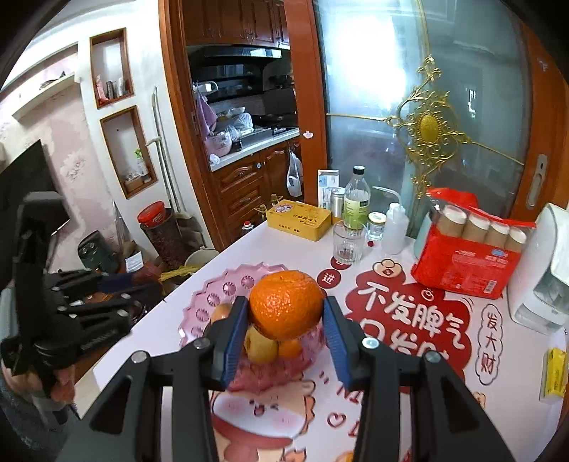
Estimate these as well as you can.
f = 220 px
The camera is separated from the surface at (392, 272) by 49.3 cm.
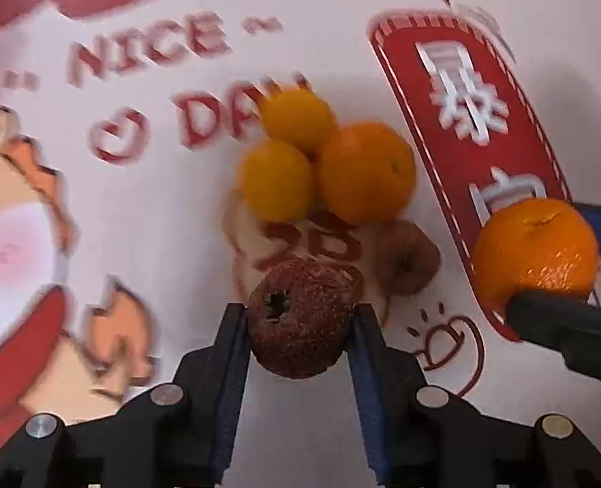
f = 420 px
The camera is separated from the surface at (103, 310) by 17.1 cm.
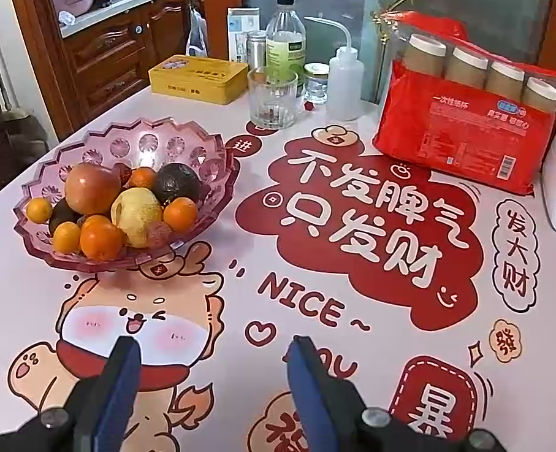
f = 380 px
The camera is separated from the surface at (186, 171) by 42.8 cm.
